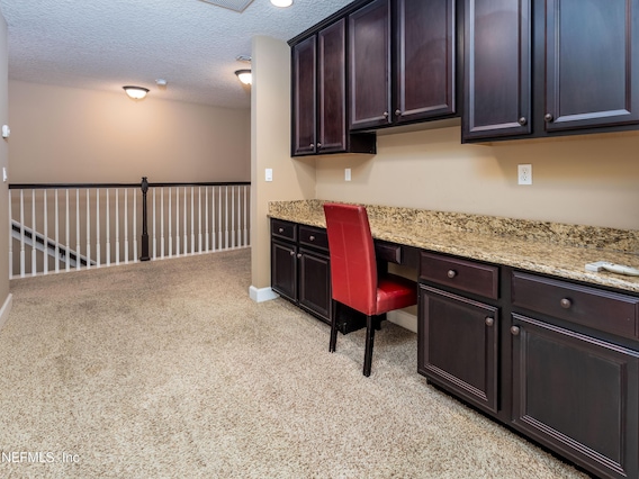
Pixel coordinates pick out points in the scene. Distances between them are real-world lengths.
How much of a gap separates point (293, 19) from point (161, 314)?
2706mm

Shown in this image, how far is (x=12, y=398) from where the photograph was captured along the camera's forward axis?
2.14 meters

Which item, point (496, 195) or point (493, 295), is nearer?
point (493, 295)

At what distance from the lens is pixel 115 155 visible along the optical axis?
630 cm

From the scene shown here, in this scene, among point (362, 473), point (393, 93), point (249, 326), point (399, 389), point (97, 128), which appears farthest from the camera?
point (97, 128)

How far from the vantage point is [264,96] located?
3.75 metres

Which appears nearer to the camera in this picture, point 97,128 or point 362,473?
point 362,473

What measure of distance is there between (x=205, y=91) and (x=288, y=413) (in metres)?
5.25

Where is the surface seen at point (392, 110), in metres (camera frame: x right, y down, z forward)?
(0.48, -0.86, 2.73)

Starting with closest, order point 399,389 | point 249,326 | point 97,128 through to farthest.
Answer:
1. point 399,389
2. point 249,326
3. point 97,128

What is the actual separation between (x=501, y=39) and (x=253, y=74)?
7.59 ft

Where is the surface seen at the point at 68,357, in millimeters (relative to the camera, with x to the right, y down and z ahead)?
(-1640, 767, 2655)

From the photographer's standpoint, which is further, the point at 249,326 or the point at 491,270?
the point at 249,326

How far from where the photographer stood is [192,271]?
5.08 meters

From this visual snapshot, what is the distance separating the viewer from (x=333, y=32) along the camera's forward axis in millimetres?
3235

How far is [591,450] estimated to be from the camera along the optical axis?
1539 mm

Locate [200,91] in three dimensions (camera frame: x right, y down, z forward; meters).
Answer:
(-1.76, -2.19, 6.03)

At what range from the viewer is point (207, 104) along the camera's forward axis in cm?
700

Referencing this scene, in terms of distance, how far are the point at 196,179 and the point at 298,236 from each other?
4.38m

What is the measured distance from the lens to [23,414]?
2.00 m

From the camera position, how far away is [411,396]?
2.20 metres

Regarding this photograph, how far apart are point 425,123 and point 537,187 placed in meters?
0.76

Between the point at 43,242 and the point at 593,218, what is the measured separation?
6.35m
